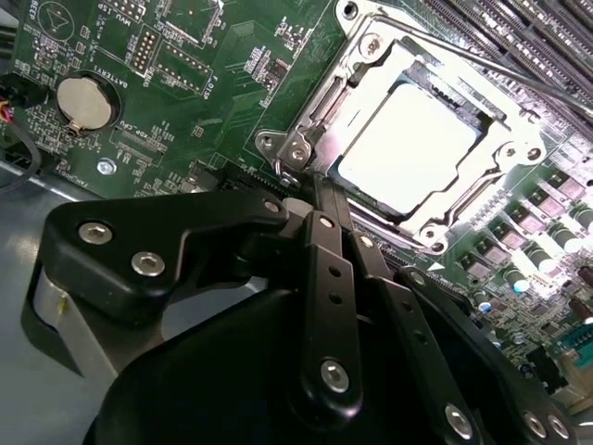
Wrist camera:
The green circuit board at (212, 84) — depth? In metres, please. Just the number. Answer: 0.139
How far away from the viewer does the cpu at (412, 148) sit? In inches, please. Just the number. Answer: 5.6
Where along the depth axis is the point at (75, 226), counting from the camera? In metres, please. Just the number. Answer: 0.074
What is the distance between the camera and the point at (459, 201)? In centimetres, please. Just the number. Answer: 15.7
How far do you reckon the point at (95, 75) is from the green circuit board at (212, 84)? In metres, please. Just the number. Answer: 0.044
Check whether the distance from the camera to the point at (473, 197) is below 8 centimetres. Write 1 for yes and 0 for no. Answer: 0
